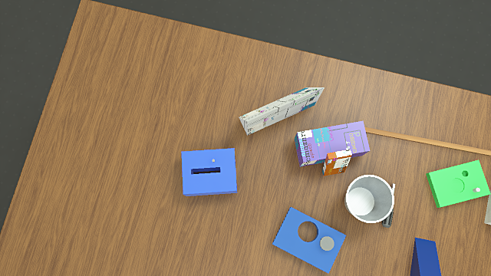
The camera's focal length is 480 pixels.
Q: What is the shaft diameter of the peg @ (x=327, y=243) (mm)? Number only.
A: 27
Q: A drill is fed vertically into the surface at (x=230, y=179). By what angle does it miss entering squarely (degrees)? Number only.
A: 0
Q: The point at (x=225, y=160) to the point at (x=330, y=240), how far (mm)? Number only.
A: 255
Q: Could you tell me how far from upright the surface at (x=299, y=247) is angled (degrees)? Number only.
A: 90
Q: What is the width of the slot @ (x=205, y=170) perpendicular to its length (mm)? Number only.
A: 11
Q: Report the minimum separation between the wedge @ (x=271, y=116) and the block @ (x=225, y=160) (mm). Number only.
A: 44
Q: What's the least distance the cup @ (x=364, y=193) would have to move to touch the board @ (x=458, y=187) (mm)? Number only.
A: 112
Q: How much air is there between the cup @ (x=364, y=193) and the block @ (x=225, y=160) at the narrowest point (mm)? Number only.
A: 206
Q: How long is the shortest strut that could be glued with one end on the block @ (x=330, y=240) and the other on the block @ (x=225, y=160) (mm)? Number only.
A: 107
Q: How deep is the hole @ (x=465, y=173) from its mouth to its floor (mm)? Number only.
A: 12
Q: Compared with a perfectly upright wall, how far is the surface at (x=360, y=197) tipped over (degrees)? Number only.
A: 90
